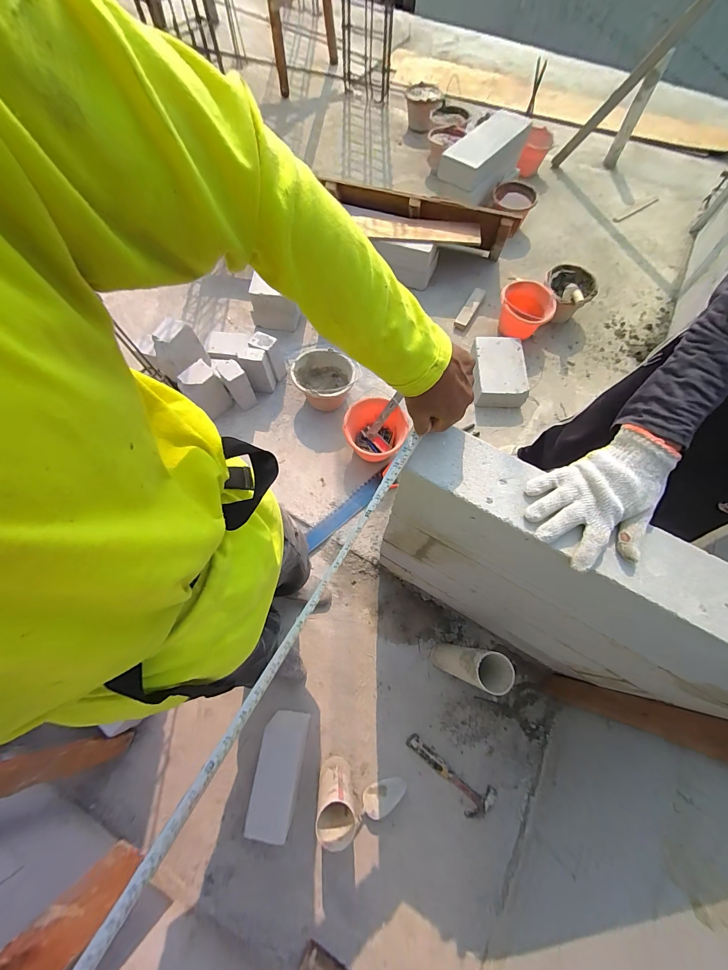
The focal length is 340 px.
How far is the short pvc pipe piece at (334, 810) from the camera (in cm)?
88.6
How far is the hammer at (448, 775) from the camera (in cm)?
101.5
